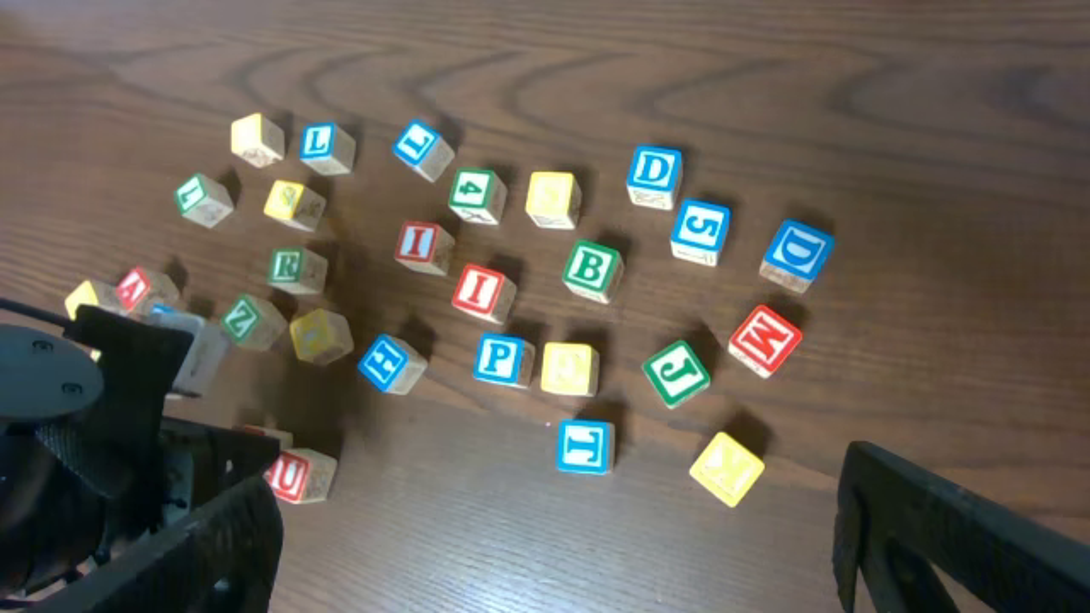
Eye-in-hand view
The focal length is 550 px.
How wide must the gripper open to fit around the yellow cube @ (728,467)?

1.2in

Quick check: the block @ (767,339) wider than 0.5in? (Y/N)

Y

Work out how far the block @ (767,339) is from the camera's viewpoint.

12.4in

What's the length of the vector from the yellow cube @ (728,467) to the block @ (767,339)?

3.0in

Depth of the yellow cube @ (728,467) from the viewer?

12.1in

